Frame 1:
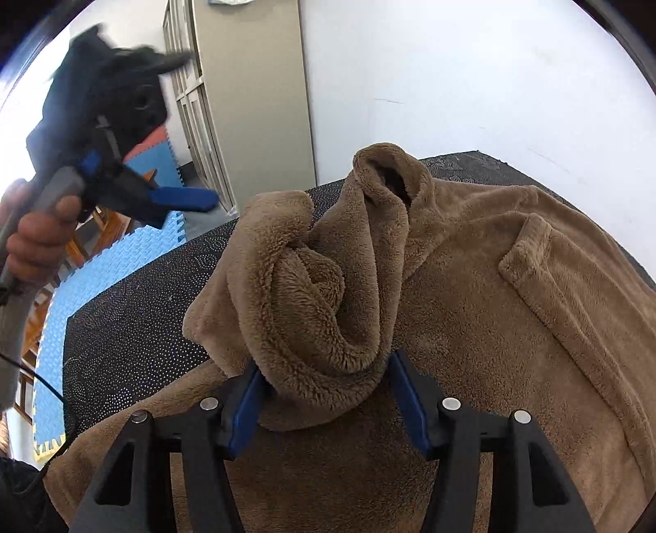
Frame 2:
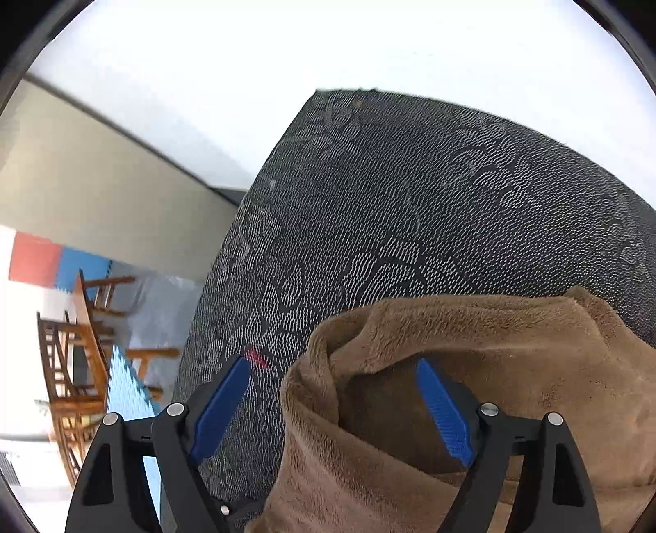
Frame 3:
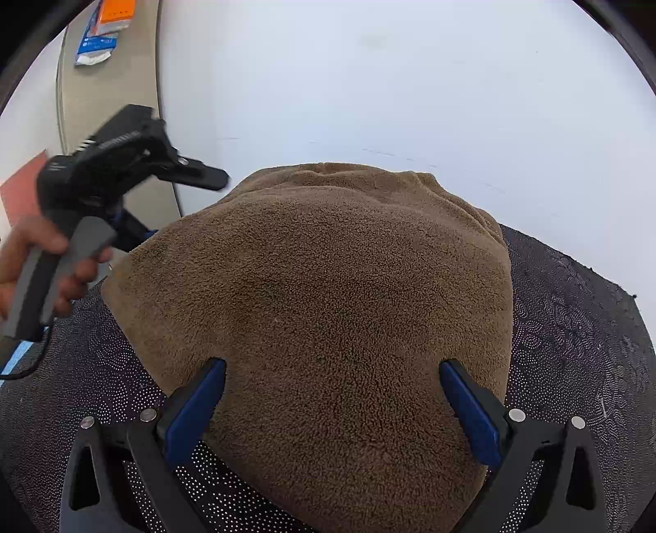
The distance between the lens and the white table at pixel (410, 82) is 13 inches.
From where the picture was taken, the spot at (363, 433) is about 3 inches away.
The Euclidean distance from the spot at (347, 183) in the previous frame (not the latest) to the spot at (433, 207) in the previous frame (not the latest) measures 4 inches.
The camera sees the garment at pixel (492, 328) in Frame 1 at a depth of 5 inches.
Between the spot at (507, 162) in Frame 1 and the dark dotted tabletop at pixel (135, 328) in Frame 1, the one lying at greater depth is the spot at (507, 162) in Frame 1.
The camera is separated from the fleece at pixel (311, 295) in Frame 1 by 4 inches.
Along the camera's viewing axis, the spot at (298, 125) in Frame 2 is 14 inches out.
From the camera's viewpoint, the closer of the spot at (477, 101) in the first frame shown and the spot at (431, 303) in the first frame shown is the spot at (431, 303) in the first frame shown.
